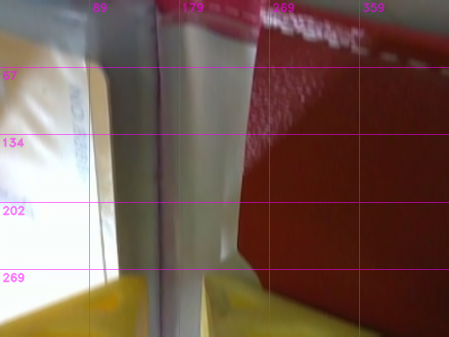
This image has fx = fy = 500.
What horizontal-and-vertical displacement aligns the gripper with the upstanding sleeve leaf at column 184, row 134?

Right: 0.001 metres / up: 0.035 metres.

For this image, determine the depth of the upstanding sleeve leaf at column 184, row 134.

~0.079 metres.

